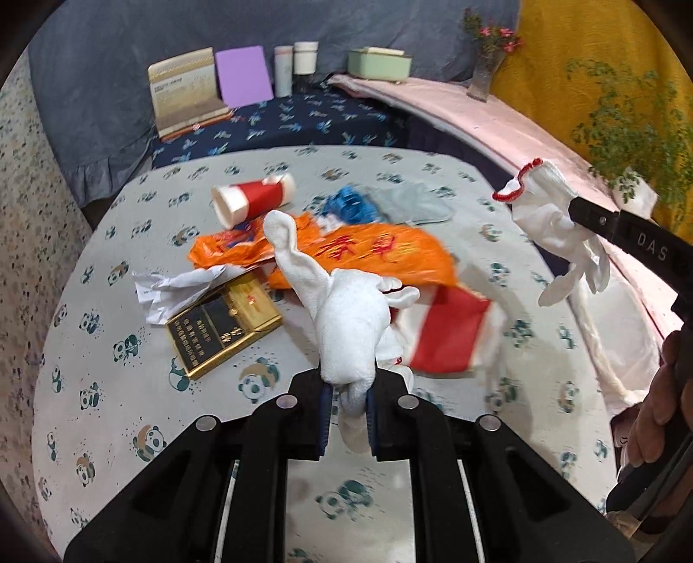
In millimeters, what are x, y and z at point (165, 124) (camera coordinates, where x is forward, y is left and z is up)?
(499, 489, 423)

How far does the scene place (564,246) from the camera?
0.472 feet

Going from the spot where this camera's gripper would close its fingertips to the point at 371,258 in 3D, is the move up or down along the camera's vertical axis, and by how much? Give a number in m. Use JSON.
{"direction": "up", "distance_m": 0.051}

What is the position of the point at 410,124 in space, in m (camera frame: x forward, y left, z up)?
(0.712, -0.196, 0.486)

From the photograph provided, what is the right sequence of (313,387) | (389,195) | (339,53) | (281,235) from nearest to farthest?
(313,387) → (281,235) → (389,195) → (339,53)

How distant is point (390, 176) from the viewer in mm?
368

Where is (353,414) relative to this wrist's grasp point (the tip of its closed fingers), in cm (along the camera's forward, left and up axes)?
(-3.4, -0.3, -1.8)

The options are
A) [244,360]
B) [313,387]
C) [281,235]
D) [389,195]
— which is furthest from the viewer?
[389,195]

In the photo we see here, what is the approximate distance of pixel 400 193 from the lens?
0.336 metres

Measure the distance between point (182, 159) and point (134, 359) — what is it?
45.0 centimetres

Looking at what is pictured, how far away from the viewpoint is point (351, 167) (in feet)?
1.227

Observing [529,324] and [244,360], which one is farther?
[529,324]

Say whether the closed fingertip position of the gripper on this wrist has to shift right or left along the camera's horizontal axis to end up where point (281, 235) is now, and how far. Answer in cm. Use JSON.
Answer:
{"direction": "left", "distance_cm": 3.2}

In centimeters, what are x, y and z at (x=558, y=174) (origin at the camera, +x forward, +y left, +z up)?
(12.4, -14.0, 7.1)

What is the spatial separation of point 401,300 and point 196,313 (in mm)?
168

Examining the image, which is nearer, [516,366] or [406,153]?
[516,366]

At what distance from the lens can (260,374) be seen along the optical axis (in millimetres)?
190

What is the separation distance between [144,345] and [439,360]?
0.840ft

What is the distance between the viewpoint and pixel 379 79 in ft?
2.287

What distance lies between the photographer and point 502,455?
4.8 cm

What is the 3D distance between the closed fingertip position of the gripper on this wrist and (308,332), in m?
0.090

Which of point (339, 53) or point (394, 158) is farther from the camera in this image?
point (339, 53)

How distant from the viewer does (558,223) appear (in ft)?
0.457

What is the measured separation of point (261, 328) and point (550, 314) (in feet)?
0.989

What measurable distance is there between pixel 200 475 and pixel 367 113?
81.2 centimetres

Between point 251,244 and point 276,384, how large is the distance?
11.6cm

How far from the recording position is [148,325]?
200 mm
